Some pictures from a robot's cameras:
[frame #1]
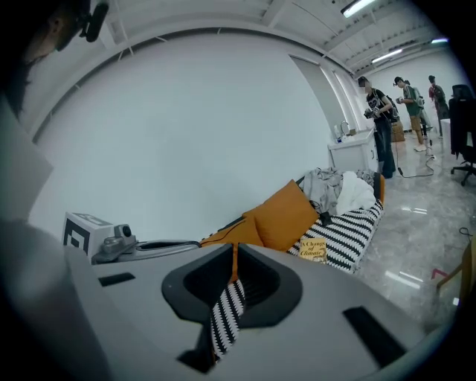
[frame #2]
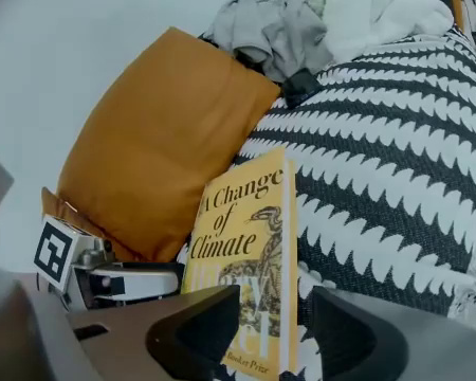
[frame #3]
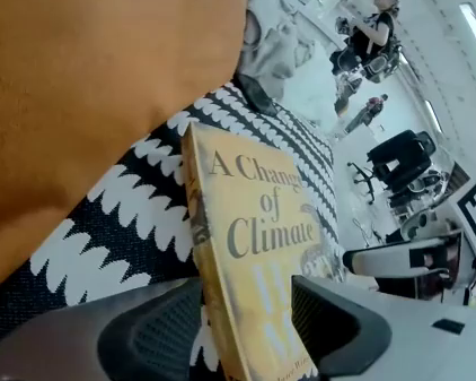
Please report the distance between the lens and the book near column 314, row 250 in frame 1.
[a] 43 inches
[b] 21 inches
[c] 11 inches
b
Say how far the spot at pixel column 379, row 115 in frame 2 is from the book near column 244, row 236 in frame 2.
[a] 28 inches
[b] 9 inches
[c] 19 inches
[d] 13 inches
b
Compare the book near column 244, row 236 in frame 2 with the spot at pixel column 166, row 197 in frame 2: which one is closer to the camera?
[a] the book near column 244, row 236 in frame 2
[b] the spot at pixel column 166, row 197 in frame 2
a
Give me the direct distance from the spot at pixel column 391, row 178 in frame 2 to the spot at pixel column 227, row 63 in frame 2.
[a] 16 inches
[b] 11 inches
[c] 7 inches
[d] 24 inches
a
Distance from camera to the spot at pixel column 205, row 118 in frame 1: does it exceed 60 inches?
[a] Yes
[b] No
b
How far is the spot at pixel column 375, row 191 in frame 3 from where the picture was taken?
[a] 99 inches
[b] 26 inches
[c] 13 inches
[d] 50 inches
a
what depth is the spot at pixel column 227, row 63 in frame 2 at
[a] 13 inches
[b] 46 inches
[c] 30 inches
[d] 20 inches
a
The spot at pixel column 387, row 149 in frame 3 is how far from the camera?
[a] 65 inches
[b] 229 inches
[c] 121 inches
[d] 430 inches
a
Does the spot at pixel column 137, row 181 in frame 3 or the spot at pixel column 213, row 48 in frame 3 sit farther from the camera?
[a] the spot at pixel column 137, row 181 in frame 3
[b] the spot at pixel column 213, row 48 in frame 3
b
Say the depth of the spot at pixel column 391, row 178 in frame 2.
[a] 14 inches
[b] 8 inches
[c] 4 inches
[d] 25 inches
c
